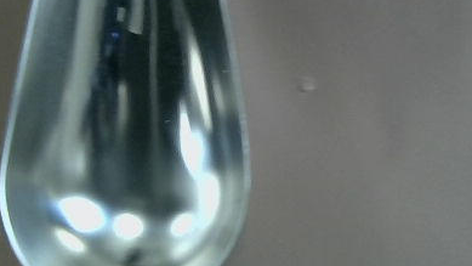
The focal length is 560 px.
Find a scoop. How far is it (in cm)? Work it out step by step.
Pixel: (125, 176)
Endpoints: (3, 158), (248, 193)
Span in pixels = sqrt((248 - 3)^2 + (193 - 158)^2) = 247 px
Real span: about 11.2 cm
Distance = focal length * real span / span in pixels = 560 * 11.2 / 247 = 25.4 cm
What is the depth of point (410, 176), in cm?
25.7
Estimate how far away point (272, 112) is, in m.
0.255
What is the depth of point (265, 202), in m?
0.264
